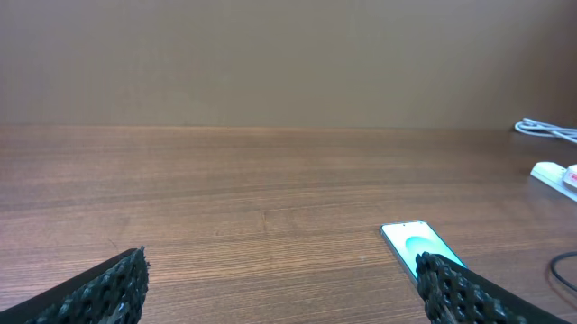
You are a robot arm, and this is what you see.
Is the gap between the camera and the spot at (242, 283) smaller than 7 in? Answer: no
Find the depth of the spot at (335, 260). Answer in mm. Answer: 328 mm
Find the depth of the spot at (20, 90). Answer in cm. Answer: 51.0 cm
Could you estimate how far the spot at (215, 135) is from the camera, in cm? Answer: 57.6 cm
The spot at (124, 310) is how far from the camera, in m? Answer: 0.084 m
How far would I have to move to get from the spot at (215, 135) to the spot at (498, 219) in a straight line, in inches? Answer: 19.5 in
